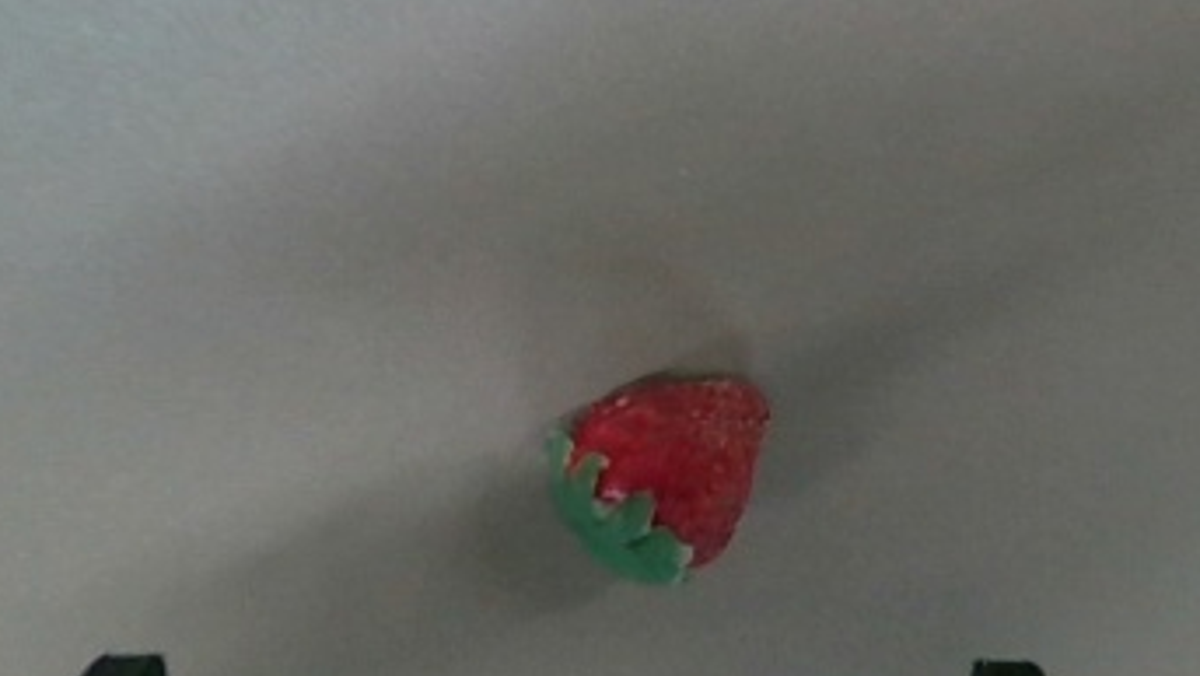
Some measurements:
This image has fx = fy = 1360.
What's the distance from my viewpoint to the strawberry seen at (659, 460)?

Around 200 millimeters.

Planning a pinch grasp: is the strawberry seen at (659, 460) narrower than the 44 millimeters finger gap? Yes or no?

Yes.

